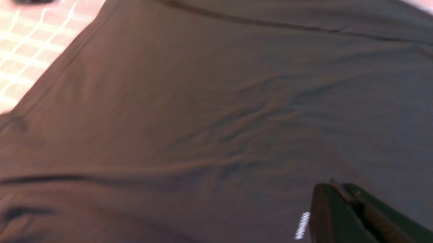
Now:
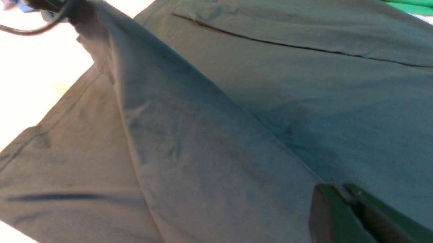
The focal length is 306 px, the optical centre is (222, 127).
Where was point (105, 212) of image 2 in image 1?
[86, 192]
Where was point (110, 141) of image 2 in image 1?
[88, 123]
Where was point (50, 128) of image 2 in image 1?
[26, 112]
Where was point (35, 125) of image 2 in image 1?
[9, 111]
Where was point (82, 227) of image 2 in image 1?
[64, 208]
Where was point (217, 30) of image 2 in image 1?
[193, 9]
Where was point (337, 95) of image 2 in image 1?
[312, 70]
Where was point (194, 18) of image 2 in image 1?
out of view
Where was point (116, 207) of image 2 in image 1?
[98, 187]
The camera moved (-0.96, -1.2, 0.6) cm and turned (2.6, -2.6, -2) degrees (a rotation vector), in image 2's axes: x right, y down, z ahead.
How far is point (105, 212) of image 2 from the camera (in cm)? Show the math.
In image 1: (86, 192)
Lens distortion: small
Corrected for the turn = (86, 192) rotated by (-2.6, 2.6, 2) degrees = (99, 201)
Shift in y = 201 − 212 = -11 px
Pixels from centre = 201 − 127 = 74 px
Depth = (focal length × move down − pixels from centre × move ahead) ÷ shift = (306 × (-1.2) − 74 × 0.6) ÷ (-11) = (-367.2 − 44.4) ÷ (-11) = -411.6 ÷ (-11) = 37.4 cm
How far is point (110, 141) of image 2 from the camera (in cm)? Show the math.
In image 1: (88, 123)
Lens distortion: small
Corrected for the turn = (88, 123) rotated by (-2.6, 2.6, 2) degrees = (104, 132)
Shift in y = 132 − 141 = -9 px, too small to triangulate
Depth by eye ≈ 44.0 cm
